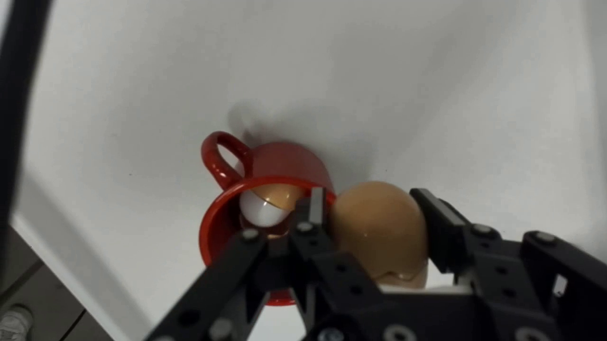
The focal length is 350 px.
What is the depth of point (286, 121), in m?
0.262
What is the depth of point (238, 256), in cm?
10.7
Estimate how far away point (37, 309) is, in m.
1.368
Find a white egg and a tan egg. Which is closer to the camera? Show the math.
White egg: pixel (262, 213), depth ≈ 23.9 cm
Tan egg: pixel (376, 216), depth ≈ 14.5 cm
Depths: 14.5 < 23.9
Answer: tan egg
